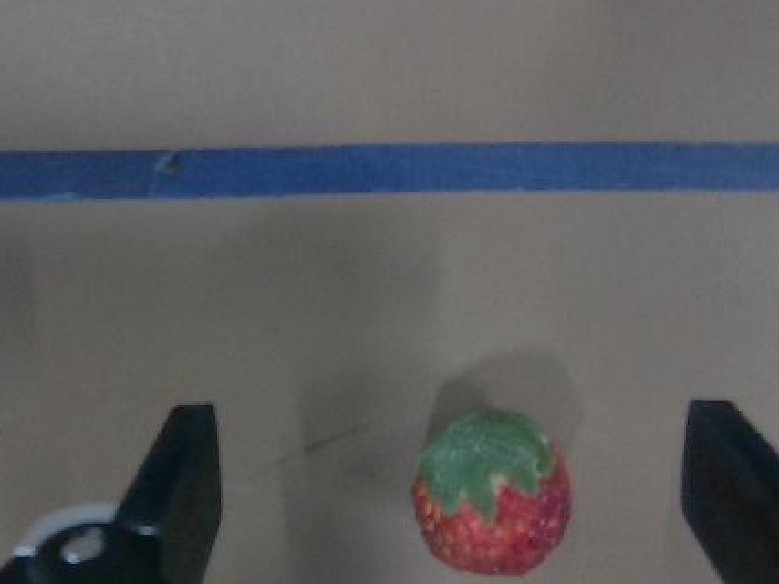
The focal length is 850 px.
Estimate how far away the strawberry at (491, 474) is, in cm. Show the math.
Physical span ≈ 3.1 cm
Opposite edges: (491, 409), (491, 573)
Span in the image = 573 - 409 = 164 px
Distance = focal length × physical span / span in the image = 850 × 3.1 / 164 = 16.1 cm
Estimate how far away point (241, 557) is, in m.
0.192
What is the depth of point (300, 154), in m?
0.163
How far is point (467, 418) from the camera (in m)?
0.171
